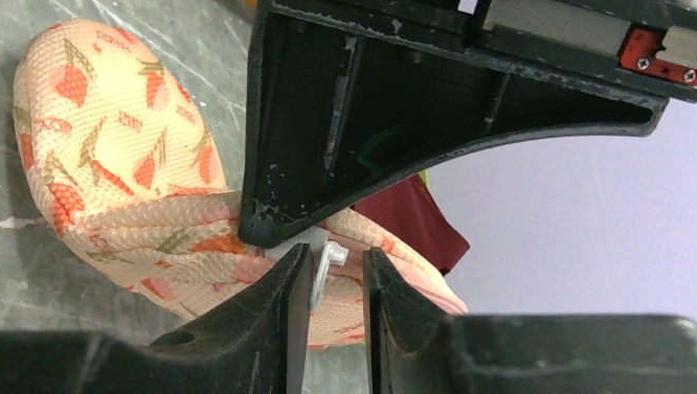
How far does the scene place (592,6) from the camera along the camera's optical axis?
8.8 centimetres

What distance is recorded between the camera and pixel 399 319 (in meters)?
0.08

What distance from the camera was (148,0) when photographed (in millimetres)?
350

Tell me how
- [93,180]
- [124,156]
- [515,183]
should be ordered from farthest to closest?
1. [515,183]
2. [124,156]
3. [93,180]

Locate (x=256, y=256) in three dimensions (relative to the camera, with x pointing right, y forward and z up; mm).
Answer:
(-31, 155, -20)

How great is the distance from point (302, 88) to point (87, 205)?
0.13 m

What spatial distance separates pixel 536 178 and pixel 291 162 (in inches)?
22.51

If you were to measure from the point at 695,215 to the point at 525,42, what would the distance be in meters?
0.60

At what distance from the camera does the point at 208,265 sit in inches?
6.38

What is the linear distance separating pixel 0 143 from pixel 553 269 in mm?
611

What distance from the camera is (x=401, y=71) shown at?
117 mm

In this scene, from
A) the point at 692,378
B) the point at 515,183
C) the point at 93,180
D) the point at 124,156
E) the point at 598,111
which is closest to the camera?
the point at 692,378

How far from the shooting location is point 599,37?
3.66 inches

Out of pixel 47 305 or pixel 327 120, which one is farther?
pixel 47 305

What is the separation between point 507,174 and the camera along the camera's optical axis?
0.65m

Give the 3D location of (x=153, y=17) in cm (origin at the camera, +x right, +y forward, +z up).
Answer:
(-15.1, 35.1, 13.9)

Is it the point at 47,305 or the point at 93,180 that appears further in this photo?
the point at 47,305

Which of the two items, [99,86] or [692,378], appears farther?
[99,86]

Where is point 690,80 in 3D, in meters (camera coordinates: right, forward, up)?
(0.072, 0.094, 0.025)

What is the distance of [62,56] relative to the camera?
0.21 meters

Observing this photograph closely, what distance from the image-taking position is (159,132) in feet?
0.90

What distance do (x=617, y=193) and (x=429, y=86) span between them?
1.893 feet

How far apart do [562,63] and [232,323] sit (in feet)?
0.28
